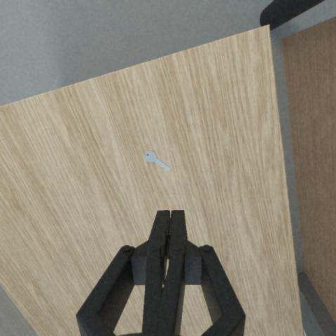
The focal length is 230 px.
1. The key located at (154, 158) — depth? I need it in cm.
Estimated at 38.8 centimetres.
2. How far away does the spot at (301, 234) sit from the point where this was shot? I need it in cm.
129.5 centimetres or so.
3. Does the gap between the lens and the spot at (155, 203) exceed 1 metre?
No.
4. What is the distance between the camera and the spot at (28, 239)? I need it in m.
Maybe 0.478 metres.
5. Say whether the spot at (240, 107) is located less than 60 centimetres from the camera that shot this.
Yes.
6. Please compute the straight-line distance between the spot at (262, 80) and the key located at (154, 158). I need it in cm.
Roughly 20.5 centimetres in a straight line.
